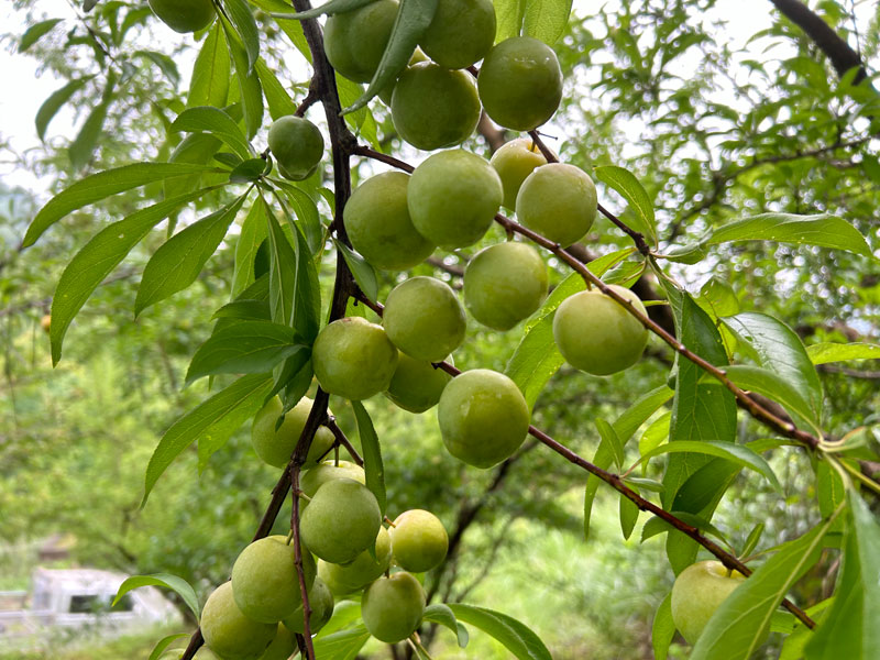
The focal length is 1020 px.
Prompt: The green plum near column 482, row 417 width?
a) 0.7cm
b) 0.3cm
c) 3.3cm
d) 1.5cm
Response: c) 3.3cm

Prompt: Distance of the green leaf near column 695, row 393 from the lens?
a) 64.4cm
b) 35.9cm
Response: b) 35.9cm

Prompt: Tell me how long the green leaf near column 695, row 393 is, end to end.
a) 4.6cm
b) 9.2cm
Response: b) 9.2cm

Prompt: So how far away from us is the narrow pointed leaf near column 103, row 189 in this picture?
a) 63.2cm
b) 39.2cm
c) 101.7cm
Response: b) 39.2cm

